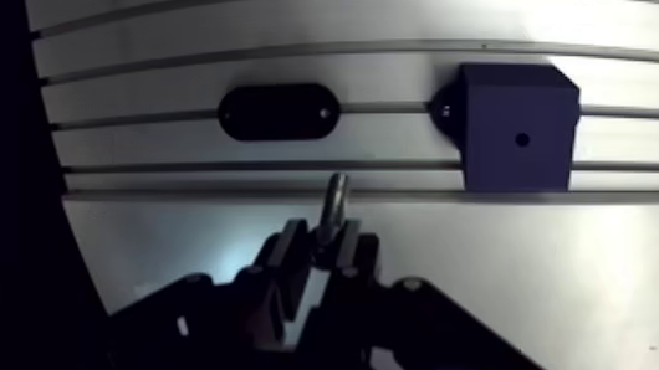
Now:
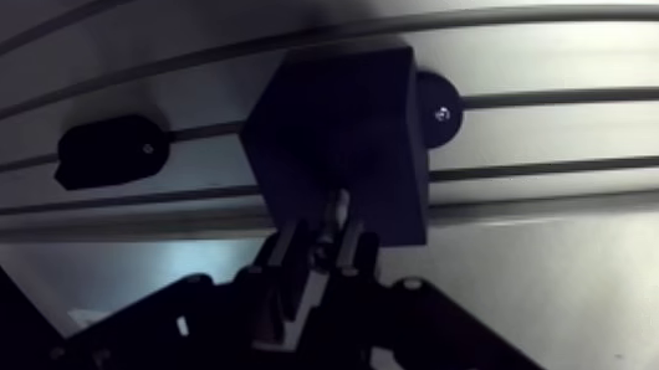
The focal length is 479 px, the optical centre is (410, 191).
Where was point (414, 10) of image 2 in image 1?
[561, 40]
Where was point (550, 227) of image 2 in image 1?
[619, 213]
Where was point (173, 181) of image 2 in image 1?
[330, 149]
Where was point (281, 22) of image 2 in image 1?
[468, 32]
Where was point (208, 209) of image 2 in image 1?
[350, 180]
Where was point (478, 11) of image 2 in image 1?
[594, 48]
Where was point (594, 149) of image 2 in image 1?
[653, 154]
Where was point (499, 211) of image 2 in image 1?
[586, 198]
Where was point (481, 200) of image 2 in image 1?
[574, 189]
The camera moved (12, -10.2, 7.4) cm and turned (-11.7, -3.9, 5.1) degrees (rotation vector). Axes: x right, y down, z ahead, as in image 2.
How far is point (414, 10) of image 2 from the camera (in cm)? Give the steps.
Match in image 1: (561, 40)
Lens distortion: too large to triangulate
Estimated depth ~ 22.7 cm
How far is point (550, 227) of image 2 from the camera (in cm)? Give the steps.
Match in image 1: (619, 213)
Lens distortion: too large to triangulate
Estimated depth ~ 30.6 cm
